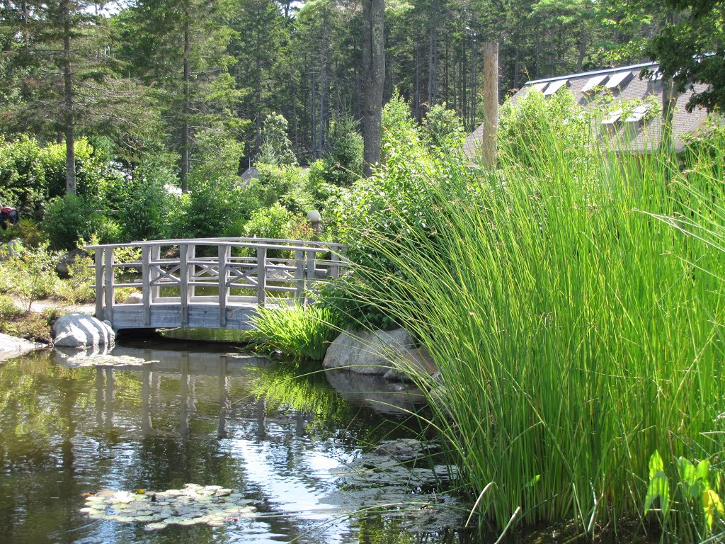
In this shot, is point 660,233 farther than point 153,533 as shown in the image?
No

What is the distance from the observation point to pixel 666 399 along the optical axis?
3018 millimetres

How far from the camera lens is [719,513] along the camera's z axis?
2.50 m

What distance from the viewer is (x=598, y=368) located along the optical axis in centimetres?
321

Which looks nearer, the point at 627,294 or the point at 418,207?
the point at 627,294

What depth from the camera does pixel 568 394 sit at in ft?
10.5

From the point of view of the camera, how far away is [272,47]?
51.0 m

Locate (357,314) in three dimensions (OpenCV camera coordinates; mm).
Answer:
(-59, 548, 9391)

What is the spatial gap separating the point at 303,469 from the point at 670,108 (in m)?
3.56

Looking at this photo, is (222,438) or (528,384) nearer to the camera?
(528,384)

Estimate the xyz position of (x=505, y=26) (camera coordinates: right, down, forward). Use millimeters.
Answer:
(8710, -14978, 44781)

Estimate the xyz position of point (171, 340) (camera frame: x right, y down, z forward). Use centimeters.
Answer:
(-320, 115, 1230)

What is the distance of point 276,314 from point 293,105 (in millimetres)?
45117

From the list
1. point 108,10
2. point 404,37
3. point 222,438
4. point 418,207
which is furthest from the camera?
point 404,37

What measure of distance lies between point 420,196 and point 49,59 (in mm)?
17700

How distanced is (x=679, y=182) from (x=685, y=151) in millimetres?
1200

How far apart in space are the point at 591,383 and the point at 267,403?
16.5 feet

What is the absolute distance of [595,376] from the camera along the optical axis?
10.4 ft

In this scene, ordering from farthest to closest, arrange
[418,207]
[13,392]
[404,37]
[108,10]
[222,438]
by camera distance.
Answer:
[404,37] → [108,10] → [13,392] → [222,438] → [418,207]

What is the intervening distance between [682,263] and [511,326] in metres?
0.75

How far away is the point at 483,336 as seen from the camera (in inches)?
131

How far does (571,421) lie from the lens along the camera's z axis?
125 inches

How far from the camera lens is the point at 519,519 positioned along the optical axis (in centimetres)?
342
